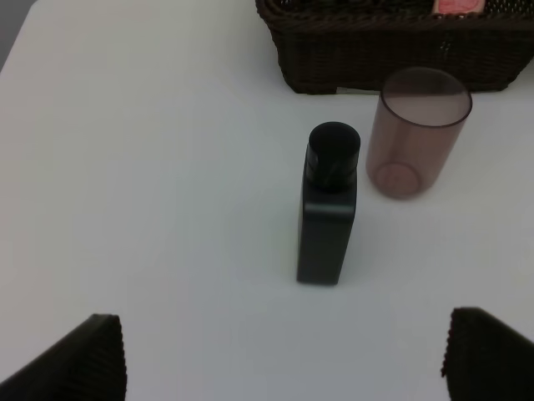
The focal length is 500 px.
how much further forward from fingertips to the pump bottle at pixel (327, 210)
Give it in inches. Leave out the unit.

7.3

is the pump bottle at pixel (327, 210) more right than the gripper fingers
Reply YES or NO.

YES

